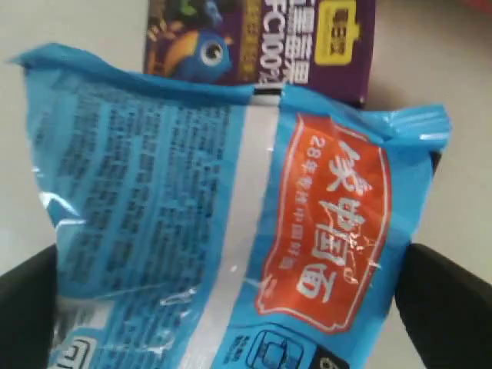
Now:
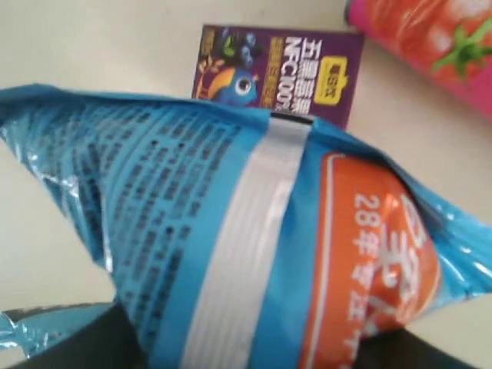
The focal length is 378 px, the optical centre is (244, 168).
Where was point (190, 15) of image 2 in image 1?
out of view
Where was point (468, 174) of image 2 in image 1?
out of view
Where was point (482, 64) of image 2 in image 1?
out of view
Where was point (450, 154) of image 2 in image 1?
out of view
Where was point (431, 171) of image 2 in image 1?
[487, 141]
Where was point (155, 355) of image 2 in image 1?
on the gripper
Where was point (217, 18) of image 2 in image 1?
out of view
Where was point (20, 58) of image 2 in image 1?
out of view
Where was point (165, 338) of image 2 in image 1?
on the gripper
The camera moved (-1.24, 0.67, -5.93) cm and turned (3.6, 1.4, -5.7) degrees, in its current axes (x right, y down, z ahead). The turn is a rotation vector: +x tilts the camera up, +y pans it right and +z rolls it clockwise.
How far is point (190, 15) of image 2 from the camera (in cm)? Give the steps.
Same point in image 1: out of view, so can't triangulate
Depth by eye ≈ 24.7 cm
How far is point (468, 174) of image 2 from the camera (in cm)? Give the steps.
Same point in image 1: out of view, so can't triangulate
Depth by eye ≈ 20.4 cm
